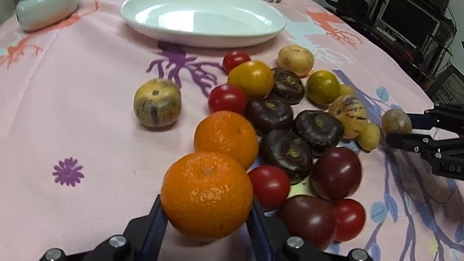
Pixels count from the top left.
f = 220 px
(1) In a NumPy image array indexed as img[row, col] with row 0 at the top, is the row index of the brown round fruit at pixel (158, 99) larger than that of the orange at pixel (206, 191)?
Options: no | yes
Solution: no
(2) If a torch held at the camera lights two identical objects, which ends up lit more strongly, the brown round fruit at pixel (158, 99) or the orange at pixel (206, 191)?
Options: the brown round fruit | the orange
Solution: the orange
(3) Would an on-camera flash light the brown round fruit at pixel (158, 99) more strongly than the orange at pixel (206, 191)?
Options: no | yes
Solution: no
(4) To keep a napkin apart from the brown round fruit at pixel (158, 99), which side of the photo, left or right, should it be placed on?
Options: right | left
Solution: right
